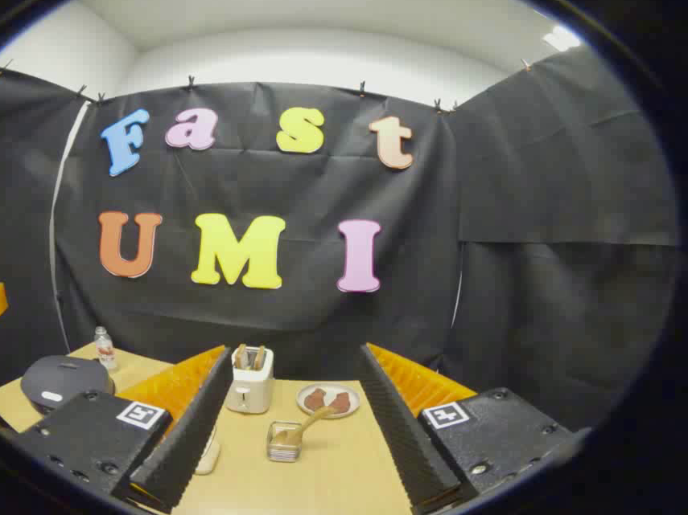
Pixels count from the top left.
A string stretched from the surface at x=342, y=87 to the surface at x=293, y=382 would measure 59 inches.
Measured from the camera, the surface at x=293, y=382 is 32 inches away.
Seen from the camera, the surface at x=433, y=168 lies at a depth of 43 inches.
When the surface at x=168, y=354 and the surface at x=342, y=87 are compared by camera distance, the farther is the surface at x=342, y=87.
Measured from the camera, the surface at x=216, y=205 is 36 inches away.
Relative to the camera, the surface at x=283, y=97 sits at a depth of 39 inches.
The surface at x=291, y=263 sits 38 inches from the camera.
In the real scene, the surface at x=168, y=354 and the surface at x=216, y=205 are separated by 29 inches, point to point.
